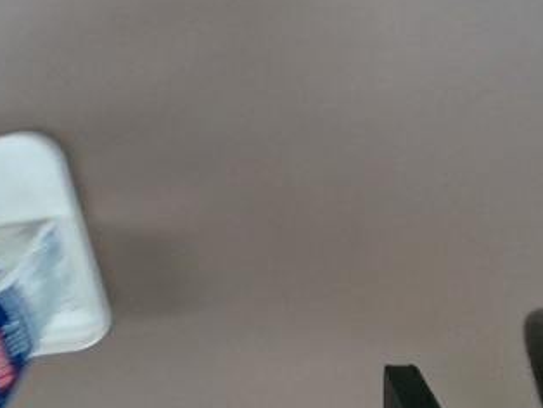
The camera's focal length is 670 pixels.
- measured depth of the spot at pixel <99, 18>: 0.53 m
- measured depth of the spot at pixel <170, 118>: 0.57 m
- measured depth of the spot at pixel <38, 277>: 0.57 m
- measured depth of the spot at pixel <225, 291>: 0.64 m
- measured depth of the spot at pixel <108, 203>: 0.60 m
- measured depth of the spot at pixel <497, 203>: 0.59 m
